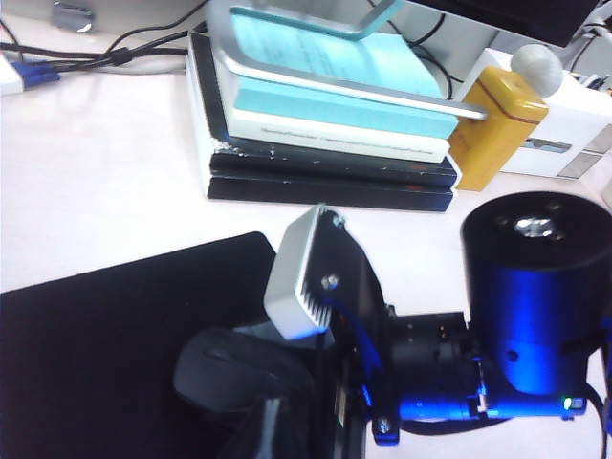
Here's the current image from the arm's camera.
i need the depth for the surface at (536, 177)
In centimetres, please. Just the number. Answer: 68.0
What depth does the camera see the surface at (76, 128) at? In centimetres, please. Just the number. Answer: 41.0
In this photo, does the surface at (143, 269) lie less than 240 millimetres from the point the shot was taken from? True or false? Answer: false
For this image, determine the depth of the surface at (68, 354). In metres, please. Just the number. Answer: 0.278
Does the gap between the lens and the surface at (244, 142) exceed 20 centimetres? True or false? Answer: true
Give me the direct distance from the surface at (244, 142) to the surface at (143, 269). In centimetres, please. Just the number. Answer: 14.8
